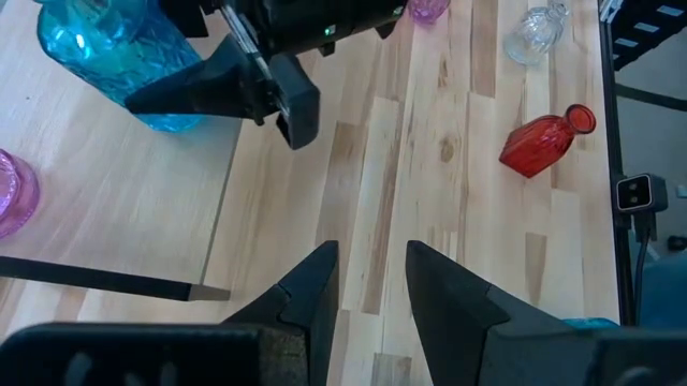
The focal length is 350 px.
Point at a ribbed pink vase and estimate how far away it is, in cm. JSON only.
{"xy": [19, 192], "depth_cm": 22.5}
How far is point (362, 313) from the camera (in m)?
0.40
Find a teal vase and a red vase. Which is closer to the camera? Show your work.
Teal vase: at (113, 39), depth: about 17.7 cm
Red vase: at (538, 144), depth: about 42.9 cm
Compare the depths: 17.7 < 42.9
Closer to the camera: teal vase
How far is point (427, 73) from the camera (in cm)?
50.0
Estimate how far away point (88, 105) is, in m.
0.26
